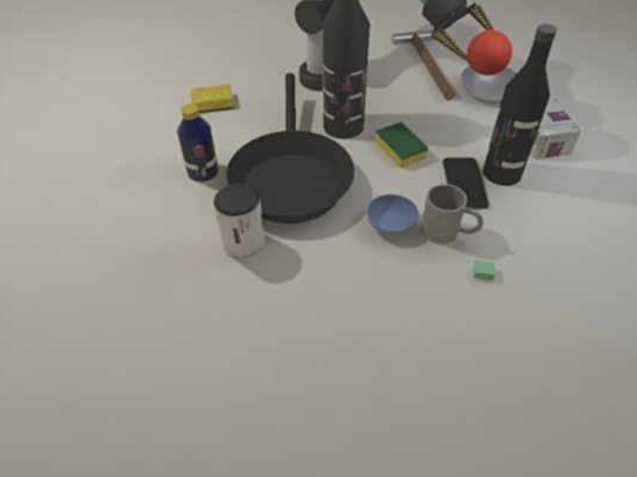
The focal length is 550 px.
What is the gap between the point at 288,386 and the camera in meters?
0.787

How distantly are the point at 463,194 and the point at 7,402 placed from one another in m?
0.758

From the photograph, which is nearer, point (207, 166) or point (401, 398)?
point (401, 398)

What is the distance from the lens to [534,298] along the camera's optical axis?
883 mm

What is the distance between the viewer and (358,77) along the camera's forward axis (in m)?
1.056

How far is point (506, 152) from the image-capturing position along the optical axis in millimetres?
1002

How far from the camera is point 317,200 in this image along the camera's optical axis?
103.2 centimetres

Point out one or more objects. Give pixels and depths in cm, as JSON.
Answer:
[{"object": "sponge", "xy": [401, 145], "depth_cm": 109.7}, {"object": "bottle", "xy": [345, 64], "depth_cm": 102.8}, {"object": "hammer", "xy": [426, 58], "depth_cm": 132.7}, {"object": "mug", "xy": [442, 220], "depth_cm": 91.9}]

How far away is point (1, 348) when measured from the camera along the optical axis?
0.836 meters

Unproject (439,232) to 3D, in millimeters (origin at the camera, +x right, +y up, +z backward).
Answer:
(207, 10, -941)

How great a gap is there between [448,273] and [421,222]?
113mm

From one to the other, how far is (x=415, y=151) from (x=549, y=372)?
1.597ft

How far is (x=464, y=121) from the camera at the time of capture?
119.5 cm

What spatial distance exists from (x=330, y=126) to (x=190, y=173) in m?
0.304

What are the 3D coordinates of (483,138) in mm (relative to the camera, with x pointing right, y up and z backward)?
(346, 211, -1157)

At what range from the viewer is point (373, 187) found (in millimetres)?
1060
